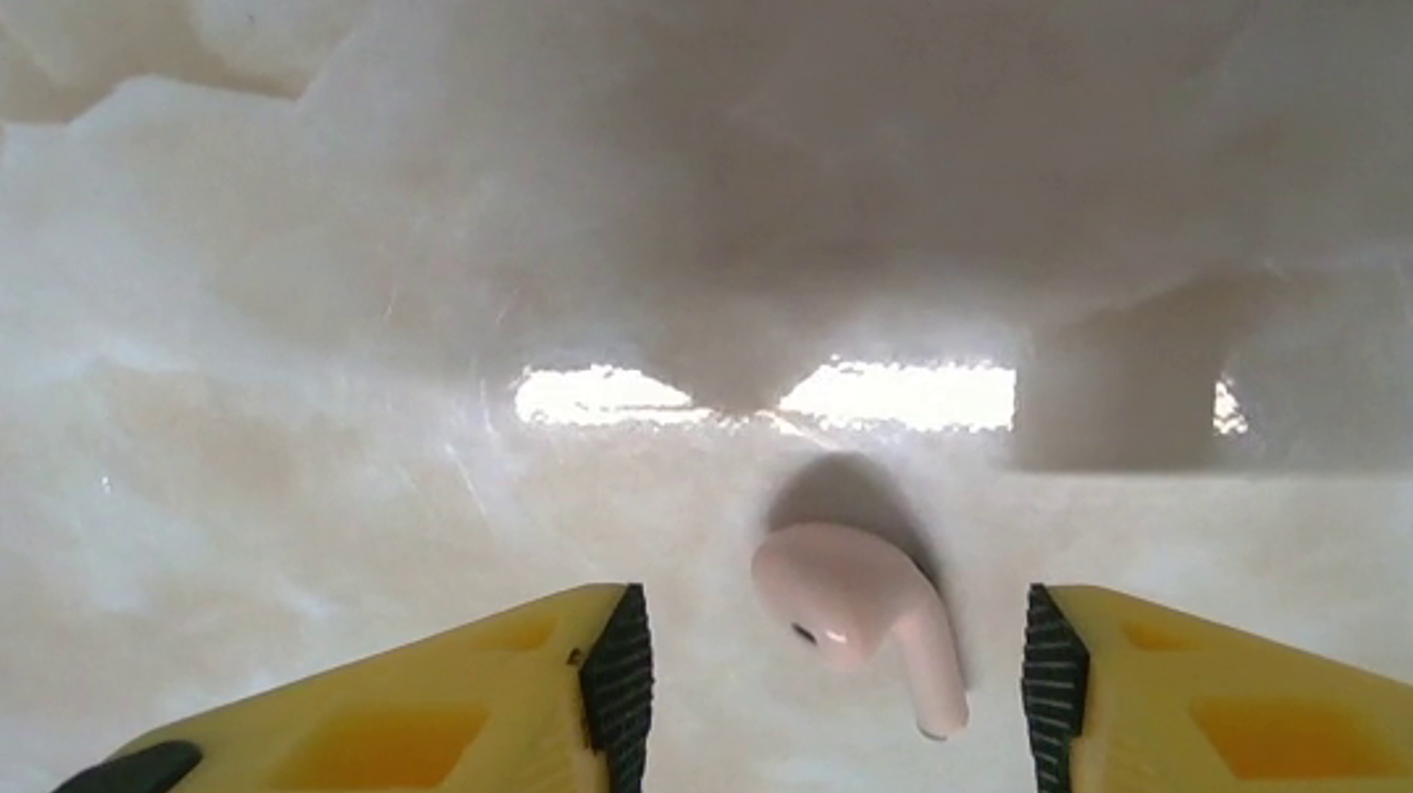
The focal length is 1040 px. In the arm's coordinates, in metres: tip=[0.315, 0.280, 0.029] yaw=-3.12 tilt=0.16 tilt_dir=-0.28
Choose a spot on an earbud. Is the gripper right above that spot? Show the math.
Earbud: pixel (847, 589)
Going straight down, the gripper lands at: (866, 503)
Offset right in the picture ~ -0.001 m
Offset up in the picture ~ -0.008 m
Picture right, in the arm's axes = (cos(yaw), sin(yaw)) = (cos(-3.12), sin(-3.12)) = (-1.000, -0.022)
Picture up, in the arm's axes = (-sin(yaw), cos(yaw)) = (0.022, -1.000)
Move = offset right * picture right + offset up * picture up = -0.001 * (-1.000, -0.022) + (-0.008) * (0.022, -1.000) = (0.001, 0.008) m
Target = tip + move = (0.315, 0.280) + (0.001, 0.008) = (0.316, 0.288) m
Distance to move = sqrt(0.001**2 + 0.008**2) = 0.008 m
Lined up (within 0.02 m)? 0.008 < 0.02, so yes
